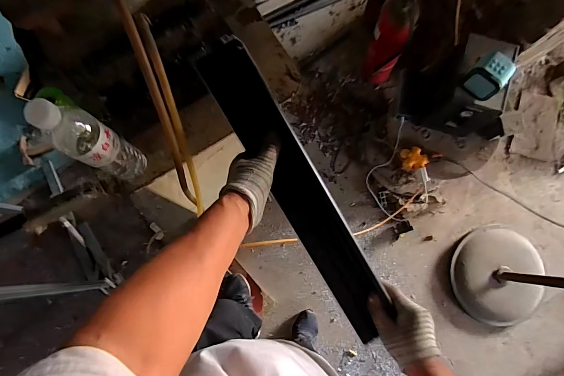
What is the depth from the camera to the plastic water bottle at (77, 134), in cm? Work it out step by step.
Edge pixels: (25, 104), (145, 170)
Real span across the view ~ 19.6 cm
Apparent span = sqrt((145 - 25)**2 + (170 - 104)**2) = 137 px
Focal length ~ 320 px
Depth = focal length * real span / apparent span = 320 * 19.6 / 137 = 45.8 cm
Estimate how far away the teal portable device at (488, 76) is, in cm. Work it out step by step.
Edge pixels: (508, 56), (471, 97)
Real span across the view ~ 14.0 cm
Apparent span = sqrt((508 - 471)**2 + (97 - 56)**2) = 55 px
Depth = focal length * real span / apparent span = 320 * 14.0 / 55 = 81.5 cm
